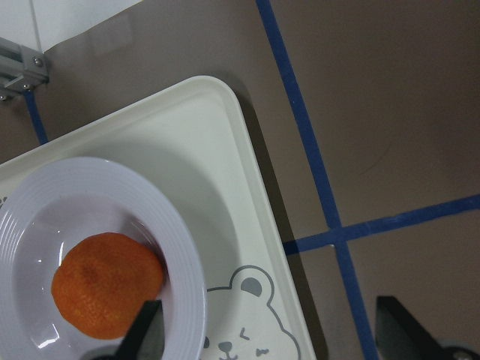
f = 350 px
### left or right to line up w/ the tray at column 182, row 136?
Left.

### In the wrist camera's image, what's the vertical gap between the tray and the gripper's pointing direction?
Up 3.2 inches.

### How far to the left or right of where the gripper is pointing is the plate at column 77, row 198?
Left 5.6 inches.

### Distance from the end of the fingers to the orange, please.
Approx. 5.0 inches.

